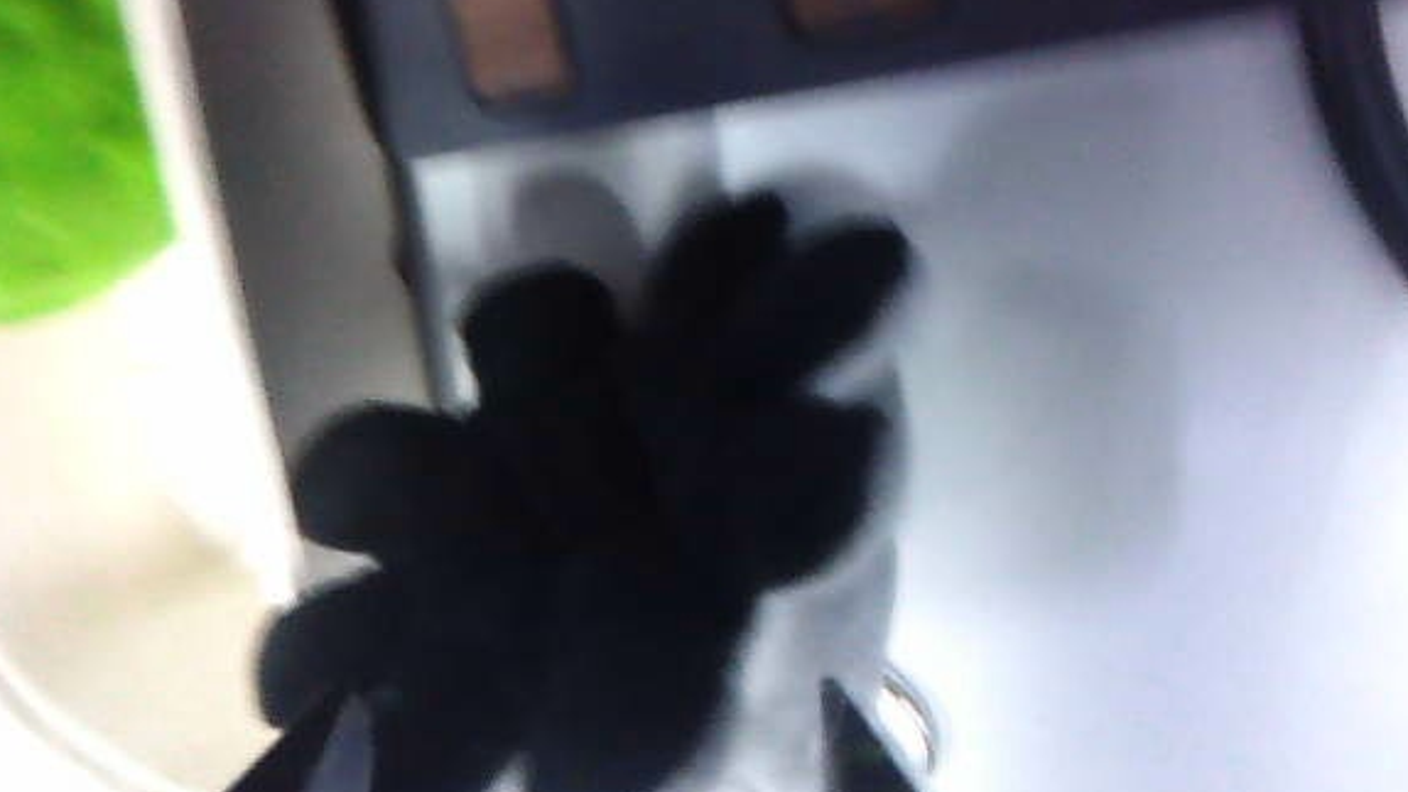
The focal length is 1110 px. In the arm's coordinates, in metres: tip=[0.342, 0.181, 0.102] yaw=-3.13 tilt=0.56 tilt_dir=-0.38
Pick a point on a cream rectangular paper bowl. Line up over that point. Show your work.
Cream rectangular paper bowl: at (96, 506)
Going straight down, the gripper lands at: (710, 564)
Error right in the picture: about -0.163 m
Error up in the picture: about -0.064 m, after correcting for the viewing angle (in raw pixels, the point is above the landing spot)
Picture right, in the arm's axes = (cos(yaw), sin(yaw)) = (cos(-3.13), sin(-3.13)) = (-1.000, -0.012)
Picture up, in the arm's axes = (-sin(yaw), cos(yaw)) = (0.012, -1.000)
Move = error right * picture right + error up * picture up = -0.163 * (-1.000, -0.012) + (-0.064) * (0.012, -1.000) = (0.162, 0.066) m
Target = tip + move = (0.342, 0.181) + (0.162, 0.066) = (0.504, 0.247) m
Length of the move = sqrt(0.162^2 + 0.066^2) = 0.175 m
Lined up already (within 0.02 m)? 0.175 >= 0.02, so no
